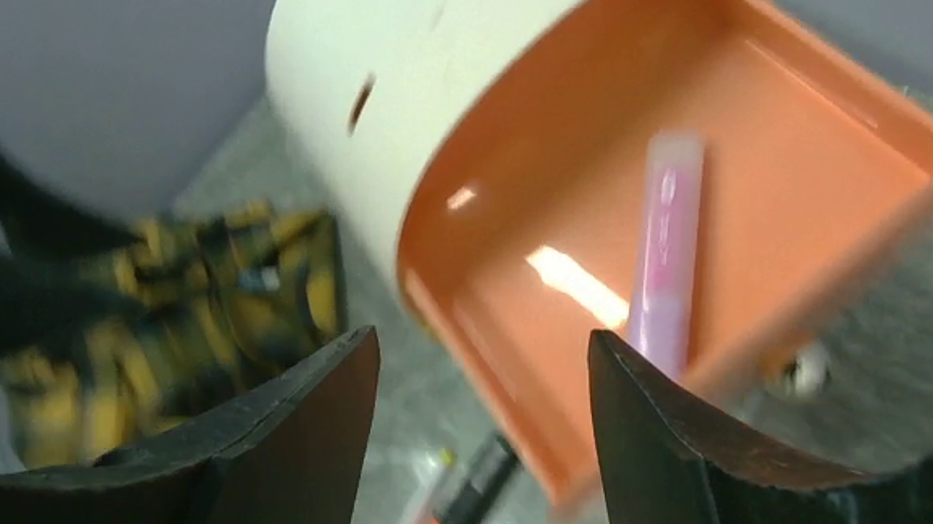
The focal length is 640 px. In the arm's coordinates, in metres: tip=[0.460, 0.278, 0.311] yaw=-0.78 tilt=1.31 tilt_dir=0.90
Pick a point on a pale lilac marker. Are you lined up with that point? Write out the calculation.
Pale lilac marker: pixel (663, 278)
Going straight down, the gripper lands at: (681, 468)
Gap right in the picture ≈ 0.029 m (measured parallel to the ground, though from here the point appears left of the landing spot)
Gap up in the picture ≈ 0.051 m
Picture right, in the arm's axes = (cos(yaw), sin(yaw)) = (cos(-0.78), sin(-0.78)) = (0.711, -0.703)
Picture up, in the arm's axes = (-sin(yaw), cos(yaw)) = (0.703, 0.711)
Move = gap right × picture right + gap up × picture up = 0.029 × (0.711, -0.703) + 0.051 × (0.703, 0.711) = (0.056, 0.016) m
Target = tip + move = (0.460, 0.278) + (0.056, 0.016) = (0.516, 0.294) m
Length of the move = √(0.056² + 0.016²) = 0.058 m
Lined up (within 0.02 m)? 0.058 ≥ 0.02, so no
